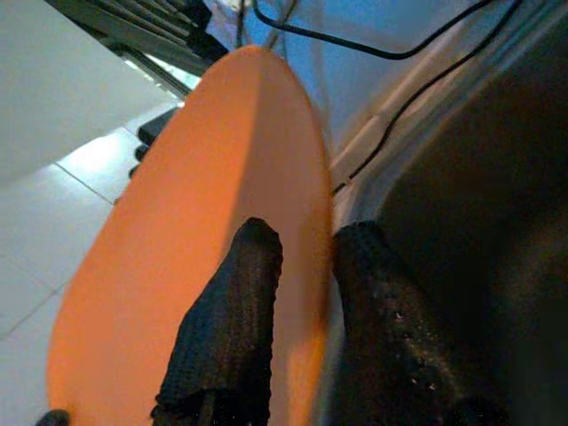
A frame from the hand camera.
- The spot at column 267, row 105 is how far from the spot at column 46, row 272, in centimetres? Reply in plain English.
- The spot at column 46, row 272 and the spot at column 267, row 105 are 78.9 cm apart.
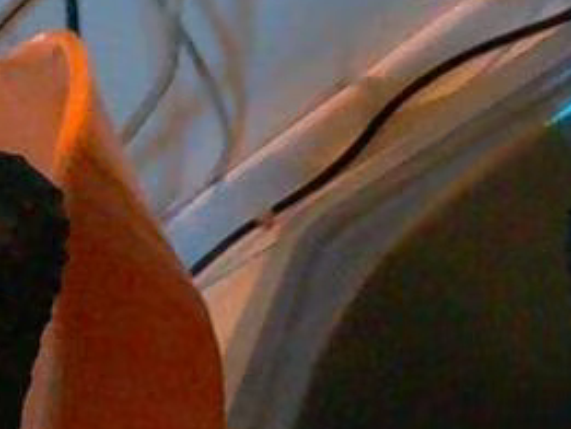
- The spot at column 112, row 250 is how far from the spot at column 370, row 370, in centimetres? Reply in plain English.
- The spot at column 370, row 370 and the spot at column 112, row 250 are 26.5 cm apart.
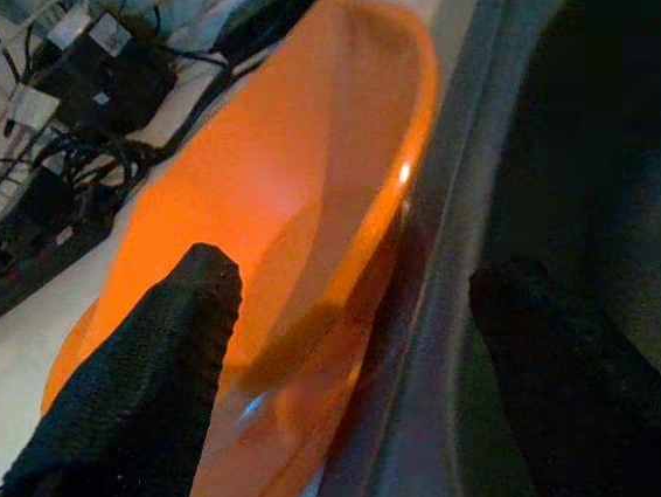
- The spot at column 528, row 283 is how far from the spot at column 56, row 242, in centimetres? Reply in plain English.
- The spot at column 56, row 242 and the spot at column 528, row 283 are 43.8 cm apart.
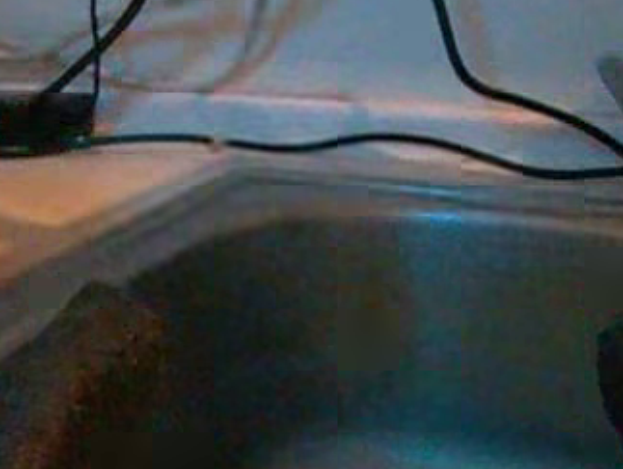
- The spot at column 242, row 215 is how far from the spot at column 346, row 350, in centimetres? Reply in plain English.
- The spot at column 346, row 350 and the spot at column 242, row 215 are 10.1 cm apart.
